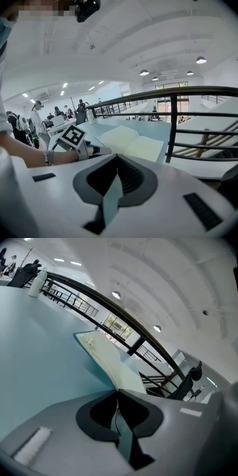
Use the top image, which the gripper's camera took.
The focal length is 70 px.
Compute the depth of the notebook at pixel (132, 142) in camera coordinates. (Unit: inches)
14.0 inches.
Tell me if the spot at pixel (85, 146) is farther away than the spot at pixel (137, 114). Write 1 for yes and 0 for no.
0
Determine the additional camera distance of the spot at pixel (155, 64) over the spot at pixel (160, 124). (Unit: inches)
142.1 inches.
